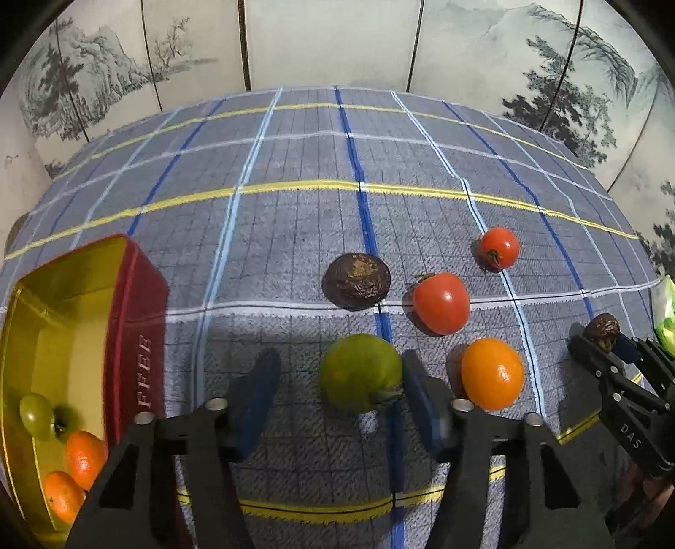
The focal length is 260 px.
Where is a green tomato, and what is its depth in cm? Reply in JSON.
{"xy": [362, 366], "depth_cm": 9.9}
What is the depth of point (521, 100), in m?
0.514
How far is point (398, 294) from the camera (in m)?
0.154
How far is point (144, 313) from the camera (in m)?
0.112
